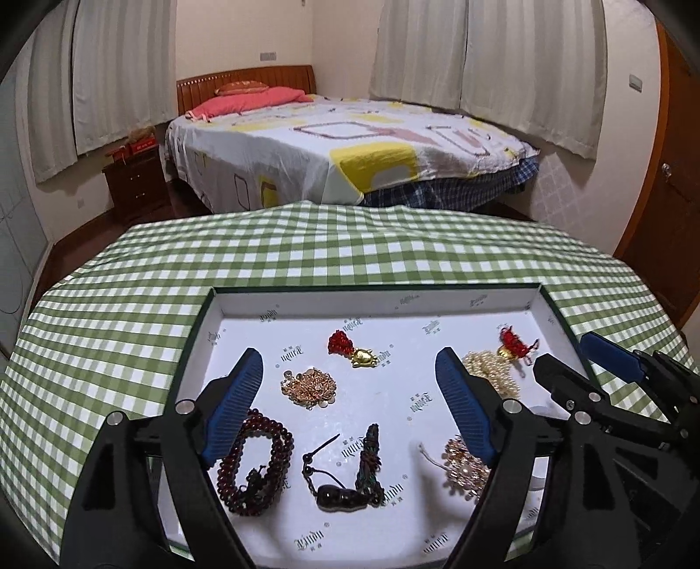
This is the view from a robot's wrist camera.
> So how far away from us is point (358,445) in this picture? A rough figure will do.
roughly 15 cm
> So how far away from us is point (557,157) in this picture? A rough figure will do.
roughly 106 cm
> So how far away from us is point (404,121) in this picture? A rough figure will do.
roughly 88 cm
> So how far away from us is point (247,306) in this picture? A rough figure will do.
roughly 23 cm
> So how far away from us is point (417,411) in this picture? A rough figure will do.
roughly 17 cm
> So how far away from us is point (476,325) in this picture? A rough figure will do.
roughly 23 cm
